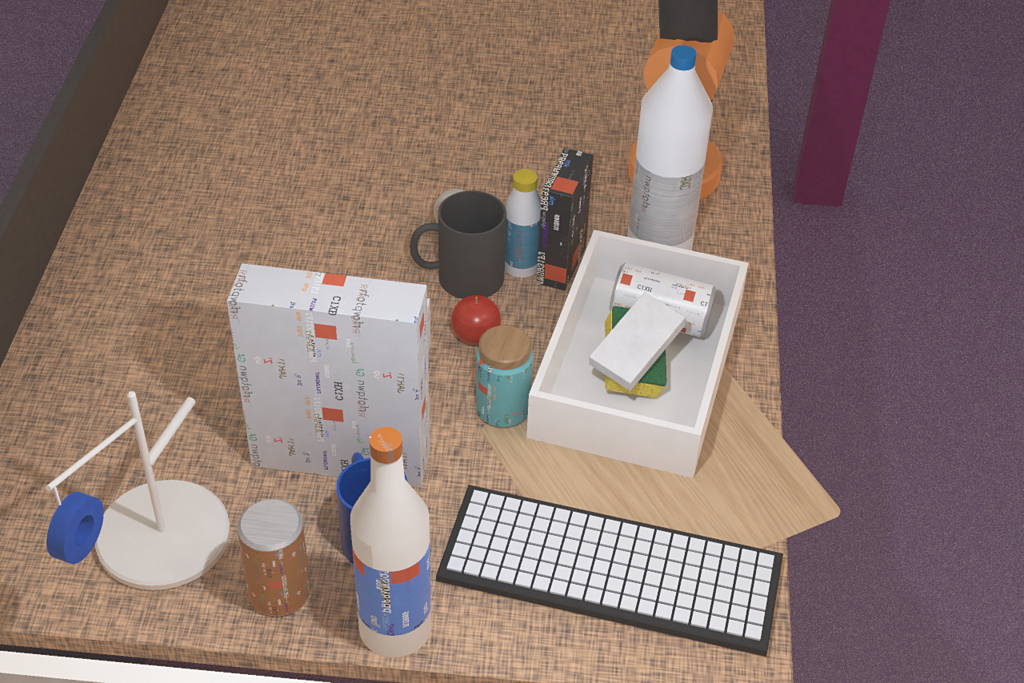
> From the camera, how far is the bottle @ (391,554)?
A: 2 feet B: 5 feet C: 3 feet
B: 5 feet
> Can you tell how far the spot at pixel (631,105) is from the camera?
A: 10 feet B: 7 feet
B: 7 feet
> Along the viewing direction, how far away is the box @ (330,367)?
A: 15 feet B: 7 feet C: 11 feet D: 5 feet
D: 5 feet
